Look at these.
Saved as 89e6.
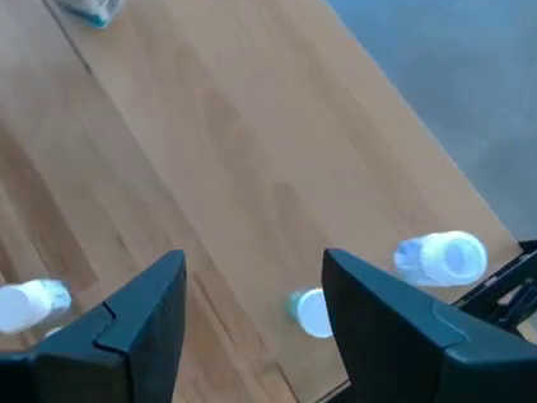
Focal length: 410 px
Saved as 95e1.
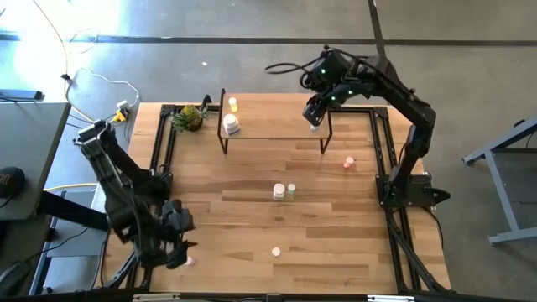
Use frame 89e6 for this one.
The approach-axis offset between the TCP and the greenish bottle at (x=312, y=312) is 10.2 cm.
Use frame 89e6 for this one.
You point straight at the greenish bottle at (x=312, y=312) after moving 4.2 cm right and 9.0 cm down.
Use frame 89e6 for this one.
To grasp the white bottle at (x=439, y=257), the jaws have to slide right.
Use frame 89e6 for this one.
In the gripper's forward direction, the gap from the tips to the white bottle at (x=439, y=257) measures 12.2 cm.
